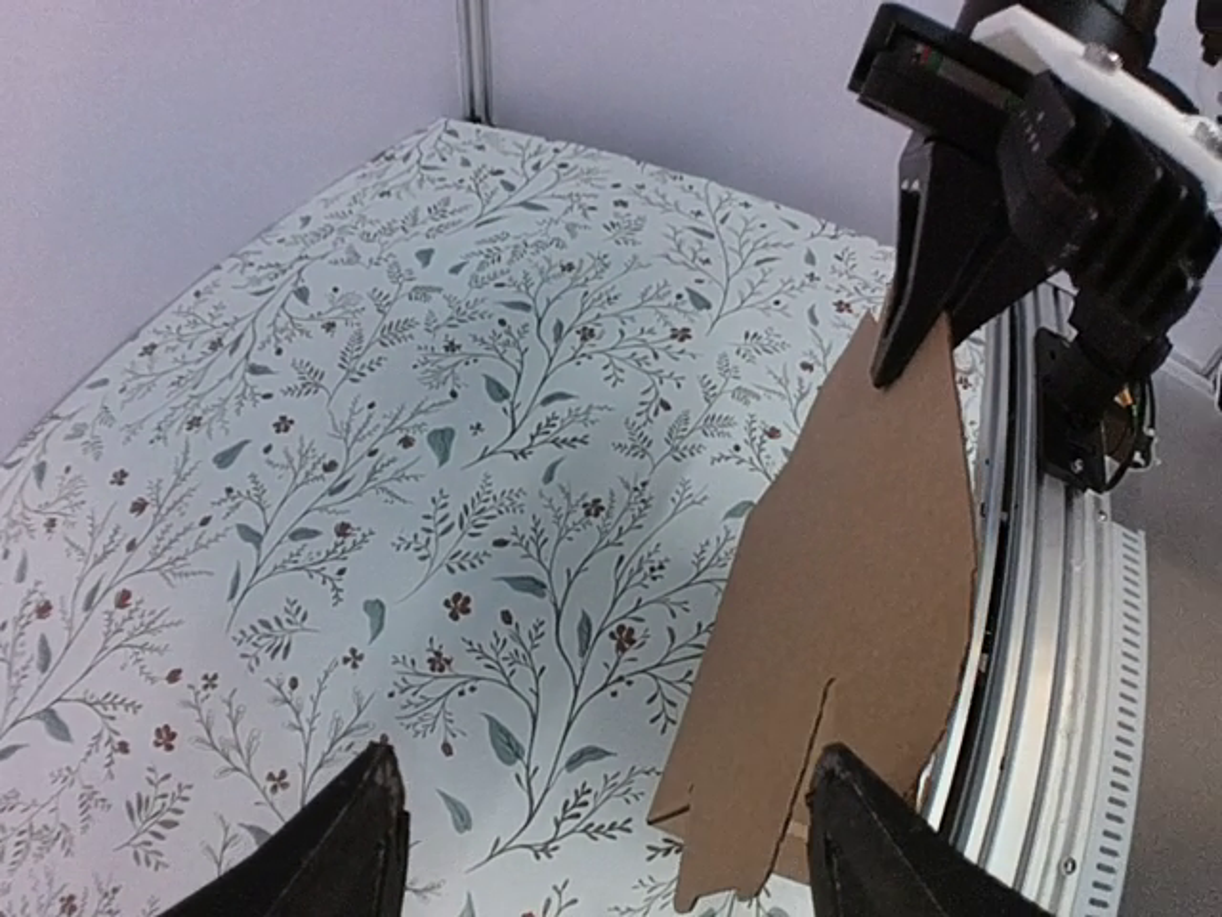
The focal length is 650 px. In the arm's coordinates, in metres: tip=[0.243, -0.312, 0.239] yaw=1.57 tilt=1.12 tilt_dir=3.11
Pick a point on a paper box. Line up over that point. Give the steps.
Paper box: at (837, 644)
Where the gripper would land: (577, 861)
Offset right in the picture ≈ 0.058 m
Offset up in the picture ≈ 0.038 m
Picture right, in the arm's axes = (cos(yaw), sin(yaw)) = (cos(1.57), sin(1.57)) = (0.001, 1.000)
Picture up, in the arm's axes = (-sin(yaw), cos(yaw)) = (-1.000, 0.001)
Move = offset right × picture right + offset up × picture up = 0.058 × (0.001, 1.000) + 0.038 × (-1.000, 0.001) = (-0.038, 0.058) m
New position = tip + move = (0.243, -0.312) + (-0.038, 0.058) = (0.205, -0.254) m
Length of the move = √((-0.038)² + 0.058²) = 0.069 m
Lined up to begin with (within 0.02 m)? 0.069 ≥ 0.02, so no
